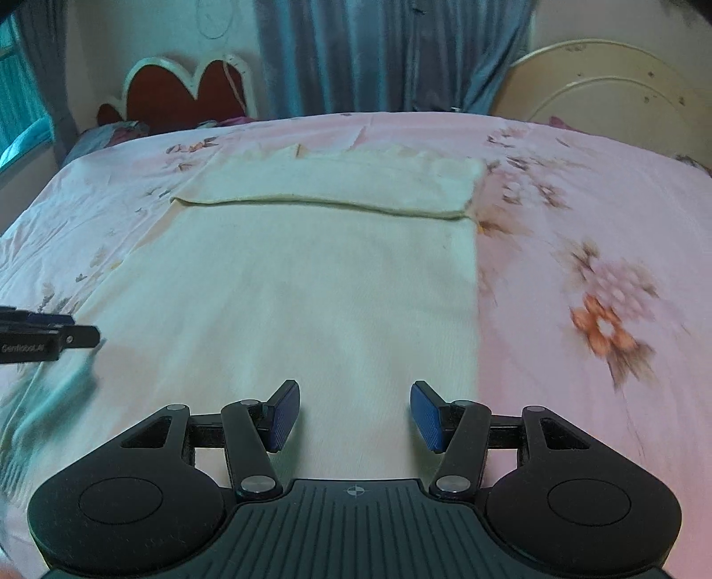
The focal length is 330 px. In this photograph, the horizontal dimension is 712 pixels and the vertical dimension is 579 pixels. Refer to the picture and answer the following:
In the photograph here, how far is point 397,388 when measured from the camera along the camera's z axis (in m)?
0.19

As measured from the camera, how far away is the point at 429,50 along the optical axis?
3.892 feet

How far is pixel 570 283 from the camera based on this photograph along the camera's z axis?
24.3cm

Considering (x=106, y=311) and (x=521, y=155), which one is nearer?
(x=106, y=311)

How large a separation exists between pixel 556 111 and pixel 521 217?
1.52m

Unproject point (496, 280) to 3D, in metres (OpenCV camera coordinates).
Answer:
(0.113, -0.021, 0.250)

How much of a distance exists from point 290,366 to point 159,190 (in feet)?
1.42

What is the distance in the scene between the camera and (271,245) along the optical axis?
0.972ft

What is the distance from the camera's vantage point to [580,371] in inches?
7.20

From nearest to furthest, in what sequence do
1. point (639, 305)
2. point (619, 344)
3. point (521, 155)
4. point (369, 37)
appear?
point (619, 344)
point (639, 305)
point (521, 155)
point (369, 37)

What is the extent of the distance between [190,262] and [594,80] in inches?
74.07

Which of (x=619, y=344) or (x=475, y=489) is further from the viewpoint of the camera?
(x=619, y=344)

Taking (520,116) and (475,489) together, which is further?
(520,116)

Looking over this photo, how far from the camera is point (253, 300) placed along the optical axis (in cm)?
24.7

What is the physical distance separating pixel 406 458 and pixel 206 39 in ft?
6.98

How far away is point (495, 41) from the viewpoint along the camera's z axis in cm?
106.6

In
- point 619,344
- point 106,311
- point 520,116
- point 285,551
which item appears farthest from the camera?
point 520,116

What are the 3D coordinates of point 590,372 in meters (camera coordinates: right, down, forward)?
(0.158, 0.044, 0.181)

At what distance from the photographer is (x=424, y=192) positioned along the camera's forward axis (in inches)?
13.25

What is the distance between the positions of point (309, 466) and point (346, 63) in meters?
1.72

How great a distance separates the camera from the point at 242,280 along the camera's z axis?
10.42 inches

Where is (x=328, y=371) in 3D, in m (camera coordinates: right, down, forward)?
(-0.017, 0.039, 0.199)

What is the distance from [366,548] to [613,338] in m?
0.25
